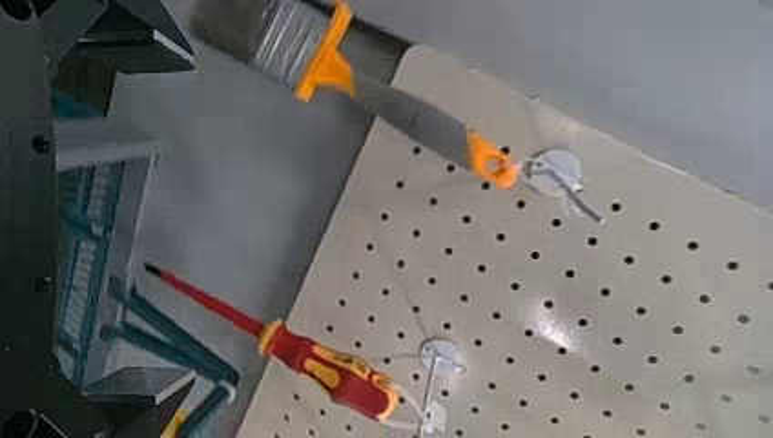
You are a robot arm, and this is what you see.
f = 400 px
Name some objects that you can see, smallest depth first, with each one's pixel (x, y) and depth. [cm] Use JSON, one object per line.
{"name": "red yellow screwdriver", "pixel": [350, 382], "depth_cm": 25.1}
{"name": "white pegboard", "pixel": [657, 318], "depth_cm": 28.6}

